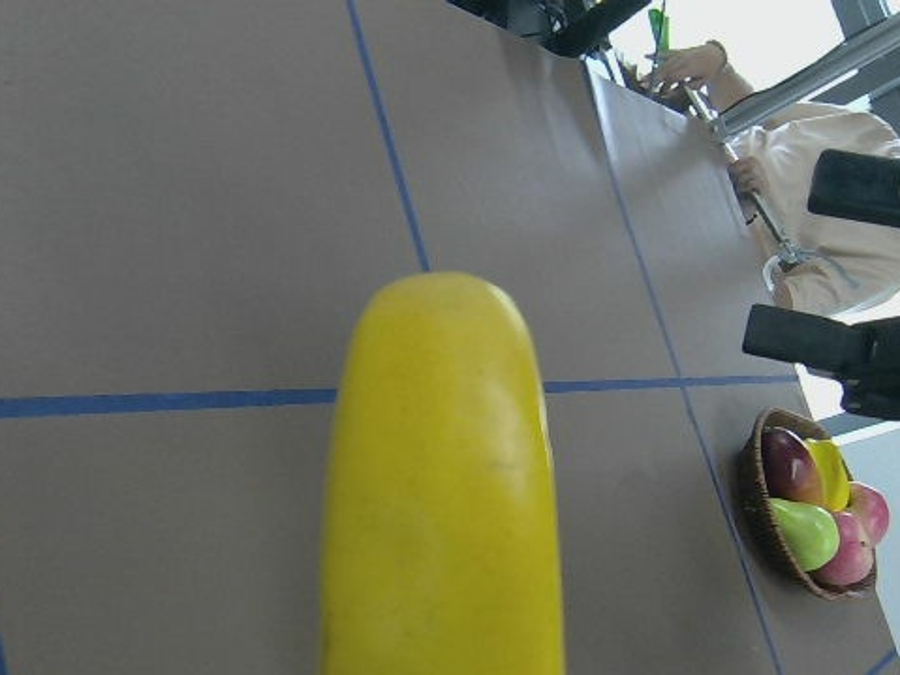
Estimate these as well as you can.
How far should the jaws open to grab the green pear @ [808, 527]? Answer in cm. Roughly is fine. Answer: 6 cm or so.
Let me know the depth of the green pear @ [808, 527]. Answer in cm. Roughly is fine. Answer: 94 cm or so.
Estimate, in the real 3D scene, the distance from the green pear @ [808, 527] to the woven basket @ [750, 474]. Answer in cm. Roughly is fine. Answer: The distance is about 8 cm.
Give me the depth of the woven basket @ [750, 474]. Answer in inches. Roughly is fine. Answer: Its depth is about 38 in.
